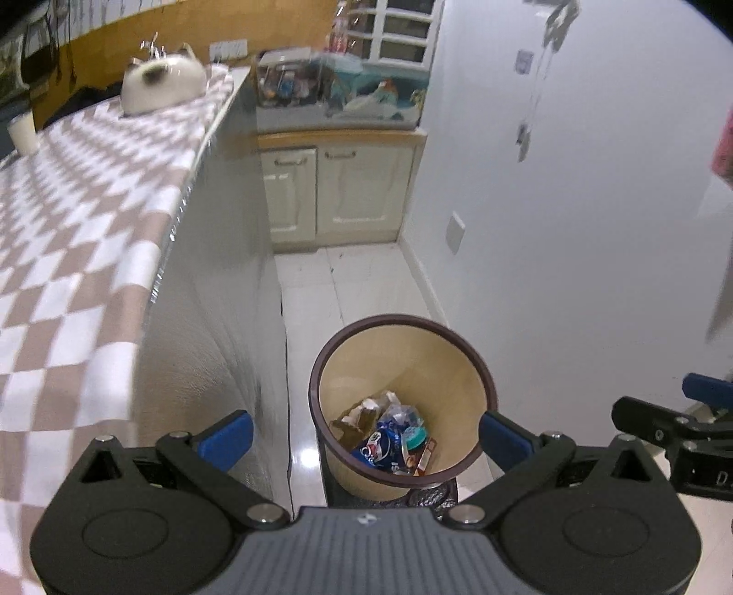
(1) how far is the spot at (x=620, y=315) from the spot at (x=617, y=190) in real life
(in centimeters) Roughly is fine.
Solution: 20 cm
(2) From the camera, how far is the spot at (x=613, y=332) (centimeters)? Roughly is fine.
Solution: 46 cm
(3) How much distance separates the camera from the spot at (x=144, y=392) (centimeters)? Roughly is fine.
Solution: 14 cm
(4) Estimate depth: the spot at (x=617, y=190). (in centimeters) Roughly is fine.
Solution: 40 cm
